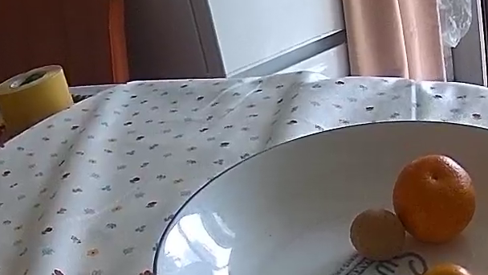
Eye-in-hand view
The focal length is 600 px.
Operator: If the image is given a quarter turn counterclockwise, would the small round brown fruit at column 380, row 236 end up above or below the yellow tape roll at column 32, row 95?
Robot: above
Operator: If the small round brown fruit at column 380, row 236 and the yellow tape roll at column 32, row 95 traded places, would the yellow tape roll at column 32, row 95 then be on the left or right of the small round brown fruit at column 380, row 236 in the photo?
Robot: right
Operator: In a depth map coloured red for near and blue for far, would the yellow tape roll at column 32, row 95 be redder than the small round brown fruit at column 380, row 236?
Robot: no
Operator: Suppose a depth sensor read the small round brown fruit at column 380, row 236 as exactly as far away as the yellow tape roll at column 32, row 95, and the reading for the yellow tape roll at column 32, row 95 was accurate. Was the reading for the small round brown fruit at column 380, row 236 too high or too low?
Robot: too high
